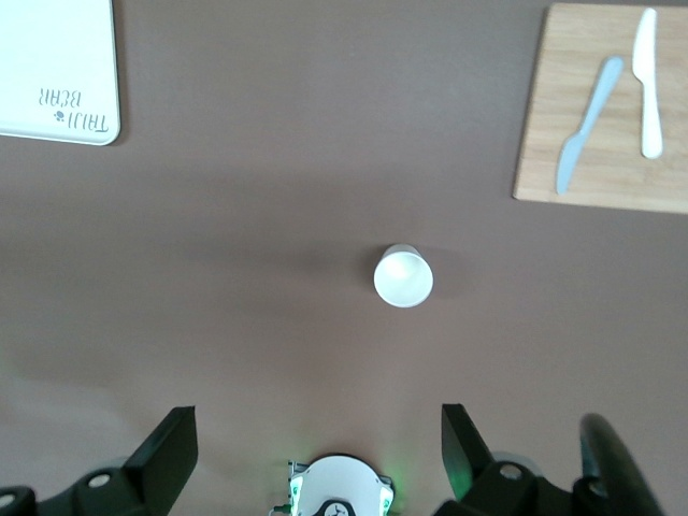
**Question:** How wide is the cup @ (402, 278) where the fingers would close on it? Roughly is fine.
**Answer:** To grasp the cup @ (402, 278), the gripper must open about 78 millimetres.

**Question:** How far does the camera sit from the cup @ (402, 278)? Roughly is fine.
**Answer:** The camera depth at the cup @ (402, 278) is 546 millimetres.

